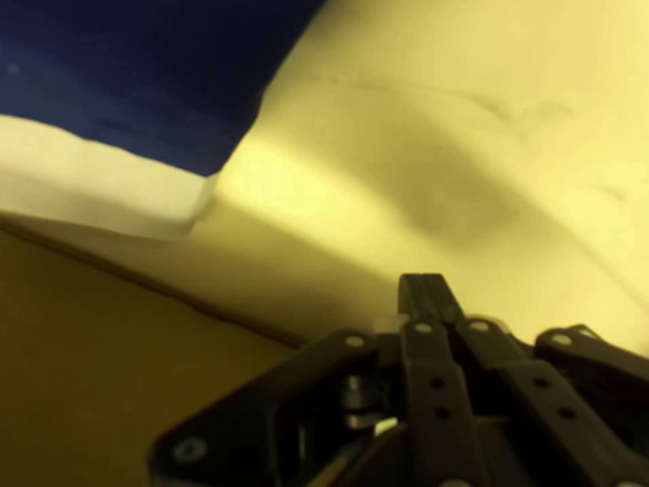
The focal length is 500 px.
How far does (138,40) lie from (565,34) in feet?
0.423

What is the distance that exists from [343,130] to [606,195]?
114 millimetres

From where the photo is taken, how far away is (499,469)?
0.274 ft

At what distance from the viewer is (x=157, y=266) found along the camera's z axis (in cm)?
20.6

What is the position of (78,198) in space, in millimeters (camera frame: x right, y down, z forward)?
(-86, -16, 174)

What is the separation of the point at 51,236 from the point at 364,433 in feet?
0.469

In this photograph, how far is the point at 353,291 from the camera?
226 millimetres

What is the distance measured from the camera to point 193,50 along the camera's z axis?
0.142m

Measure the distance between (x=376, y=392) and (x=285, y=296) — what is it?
107 mm

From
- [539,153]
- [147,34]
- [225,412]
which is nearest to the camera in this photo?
[225,412]

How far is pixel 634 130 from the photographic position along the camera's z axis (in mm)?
181

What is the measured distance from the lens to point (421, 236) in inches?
8.15

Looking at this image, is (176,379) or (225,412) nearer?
(225,412)

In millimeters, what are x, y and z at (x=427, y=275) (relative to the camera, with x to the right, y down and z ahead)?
(34, 11, 162)

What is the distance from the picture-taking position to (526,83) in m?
0.165

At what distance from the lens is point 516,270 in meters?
0.227

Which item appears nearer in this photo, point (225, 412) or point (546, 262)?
point (225, 412)
